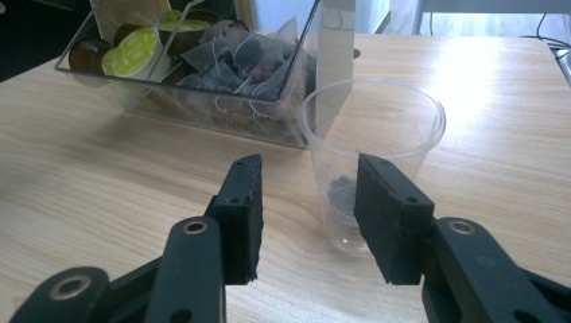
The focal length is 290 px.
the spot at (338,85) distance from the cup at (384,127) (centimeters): 3.8
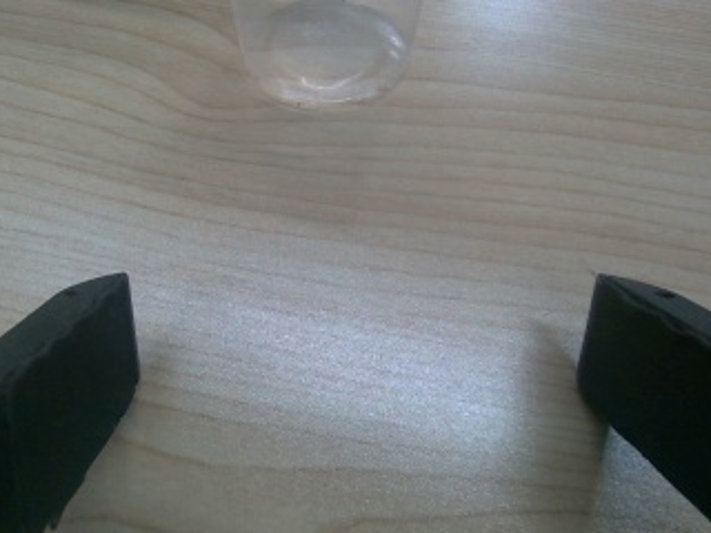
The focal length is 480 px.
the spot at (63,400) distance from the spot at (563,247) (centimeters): 10.8
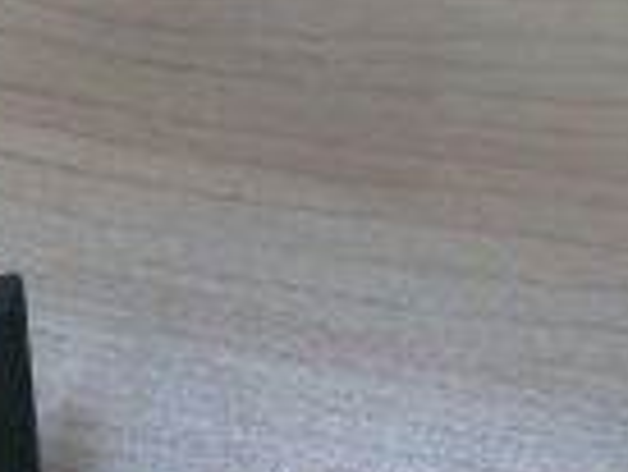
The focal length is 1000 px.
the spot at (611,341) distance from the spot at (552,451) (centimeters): 1.5
